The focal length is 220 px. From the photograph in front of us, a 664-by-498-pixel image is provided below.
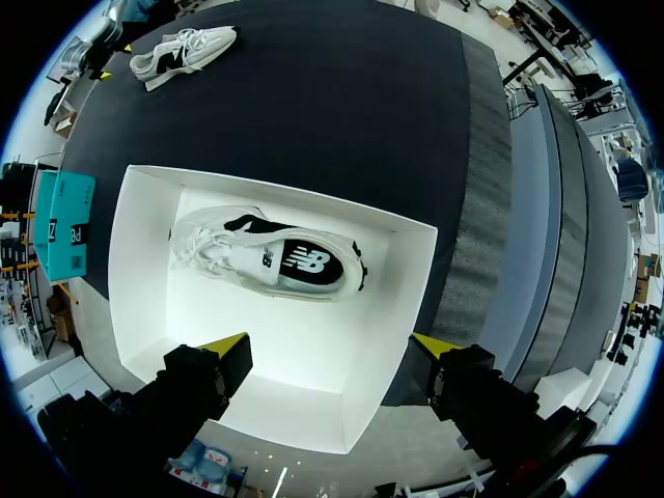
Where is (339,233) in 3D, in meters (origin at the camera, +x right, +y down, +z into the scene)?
(0.014, -0.030, 0.321)

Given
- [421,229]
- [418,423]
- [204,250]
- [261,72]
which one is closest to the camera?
[421,229]

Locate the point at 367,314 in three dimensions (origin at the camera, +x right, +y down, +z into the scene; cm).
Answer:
(5.8, 9.4, 32.8)

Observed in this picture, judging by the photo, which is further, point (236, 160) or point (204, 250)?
point (236, 160)

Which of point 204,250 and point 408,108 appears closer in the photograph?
point 204,250

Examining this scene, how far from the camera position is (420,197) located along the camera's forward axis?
0.319 meters

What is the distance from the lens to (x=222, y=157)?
31.3 cm

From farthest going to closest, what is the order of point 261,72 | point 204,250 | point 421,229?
point 261,72 > point 204,250 > point 421,229

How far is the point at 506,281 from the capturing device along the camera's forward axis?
1.102 feet

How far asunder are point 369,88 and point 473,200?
27.2 cm

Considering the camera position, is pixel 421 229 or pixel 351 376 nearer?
pixel 421 229

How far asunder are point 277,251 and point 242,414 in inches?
9.57

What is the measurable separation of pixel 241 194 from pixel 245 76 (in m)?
0.267

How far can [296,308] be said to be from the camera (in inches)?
12.87

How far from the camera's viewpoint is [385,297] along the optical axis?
0.282 metres

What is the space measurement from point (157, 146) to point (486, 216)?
665 mm

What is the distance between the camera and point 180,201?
31.6 cm

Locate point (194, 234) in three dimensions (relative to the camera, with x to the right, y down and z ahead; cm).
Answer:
(-17.5, -2.5, 24.4)

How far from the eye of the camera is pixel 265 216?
0.320 meters

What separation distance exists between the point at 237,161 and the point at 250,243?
0.170 meters

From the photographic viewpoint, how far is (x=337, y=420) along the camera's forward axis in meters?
0.273

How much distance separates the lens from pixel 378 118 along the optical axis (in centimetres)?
30.9

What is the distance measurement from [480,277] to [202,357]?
1.376ft
